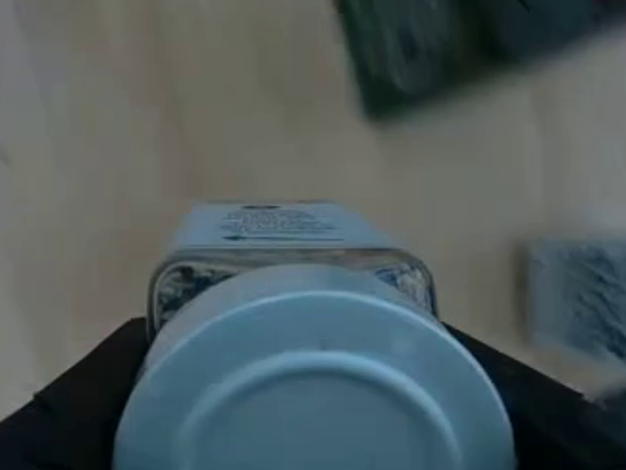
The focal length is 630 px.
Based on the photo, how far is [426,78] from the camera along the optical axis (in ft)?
0.645

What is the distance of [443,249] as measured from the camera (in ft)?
0.808

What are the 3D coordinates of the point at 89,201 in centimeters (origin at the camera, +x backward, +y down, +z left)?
(-34.3, -1.9, 12.8)

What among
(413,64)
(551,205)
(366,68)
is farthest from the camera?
(551,205)

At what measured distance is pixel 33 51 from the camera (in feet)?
1.101

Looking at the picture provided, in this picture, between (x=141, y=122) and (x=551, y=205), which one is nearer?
(x=551, y=205)

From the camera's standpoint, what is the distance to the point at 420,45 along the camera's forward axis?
7.72 inches

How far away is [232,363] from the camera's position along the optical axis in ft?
0.238

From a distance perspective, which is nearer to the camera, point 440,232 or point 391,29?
point 391,29

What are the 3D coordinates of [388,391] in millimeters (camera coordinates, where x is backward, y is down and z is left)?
(-74, 18, -8)

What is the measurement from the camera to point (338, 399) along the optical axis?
74mm

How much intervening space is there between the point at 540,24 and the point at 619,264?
0.084m

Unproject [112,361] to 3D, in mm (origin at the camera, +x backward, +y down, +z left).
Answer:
(-82, 17, 28)

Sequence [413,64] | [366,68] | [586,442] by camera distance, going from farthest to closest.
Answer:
[366,68]
[413,64]
[586,442]

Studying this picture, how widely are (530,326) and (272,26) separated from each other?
15.0 cm

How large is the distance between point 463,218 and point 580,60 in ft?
0.273

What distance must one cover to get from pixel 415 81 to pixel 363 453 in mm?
151

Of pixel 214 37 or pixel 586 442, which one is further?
pixel 214 37

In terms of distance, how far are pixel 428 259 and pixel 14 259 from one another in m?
0.227

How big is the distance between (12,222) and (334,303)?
0.308 metres

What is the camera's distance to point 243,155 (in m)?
0.224

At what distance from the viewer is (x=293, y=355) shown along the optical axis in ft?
0.239

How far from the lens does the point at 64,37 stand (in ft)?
1.120
